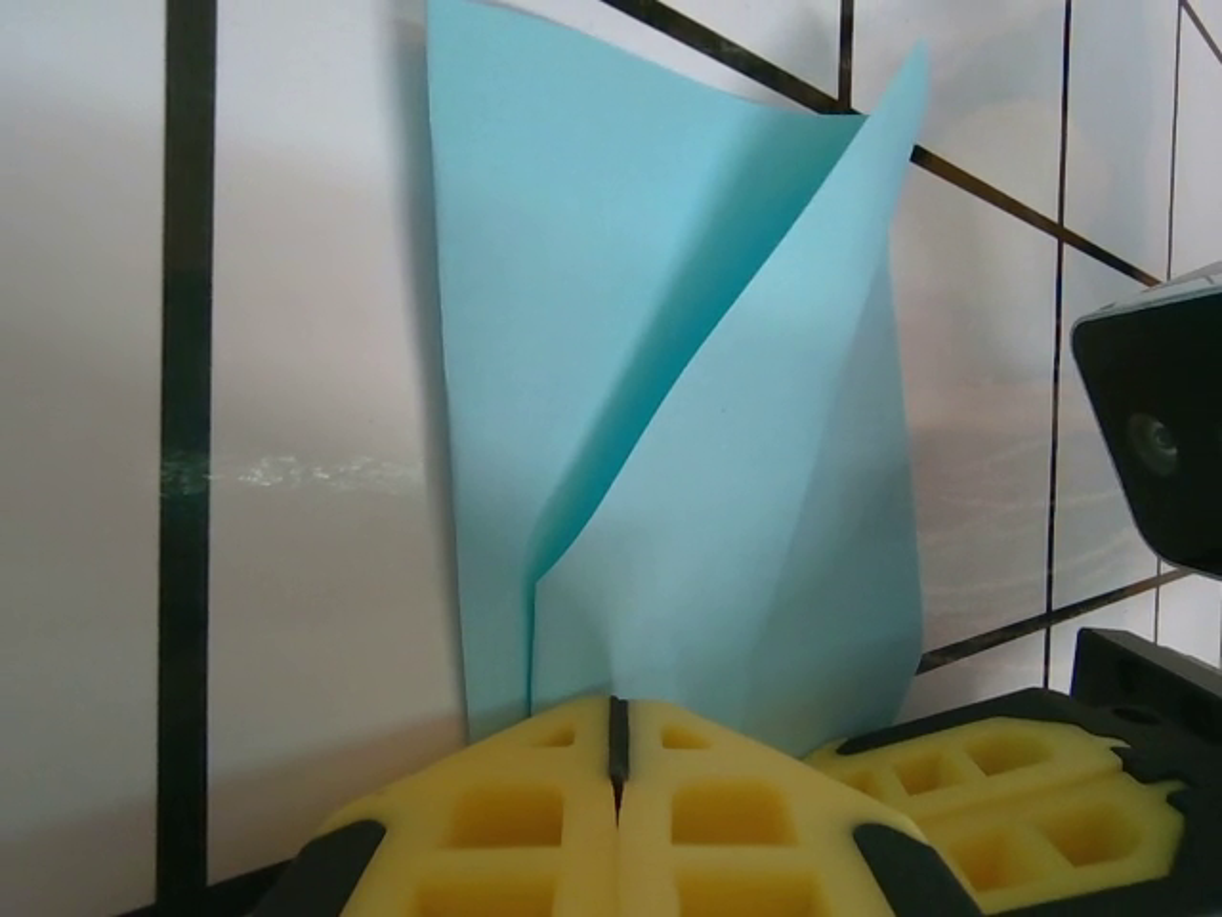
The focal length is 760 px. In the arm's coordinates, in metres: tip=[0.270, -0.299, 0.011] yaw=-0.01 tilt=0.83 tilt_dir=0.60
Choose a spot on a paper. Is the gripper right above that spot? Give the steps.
Paper: pixel (684, 526)
Where the gripper would land: (596, 728)
Error right in the picture ≈ 0.016 m
Error up in the picture ≈ 0.025 m
Picture right, in the arm's axes = (cos(yaw), sin(yaw)) = (cos(-0.01), sin(-0.01)) = (1.000, -0.010)
Picture up, in the arm's axes = (-sin(yaw), cos(yaw)) = (0.010, 1.000)
Move = error right * picture right + error up * picture up = 0.016 * (1.000, -0.010) + 0.025 * (0.010, 1.000) = (0.016, 0.025) m
Target = tip + move = (0.270, -0.299) + (0.016, 0.025) = (0.286, -0.274) m
Distance to move = sqrt(0.016^2 + 0.025^2) = 0.030 m
Lined up (within 0.02 m)? 0.030 >= 0.02, so no
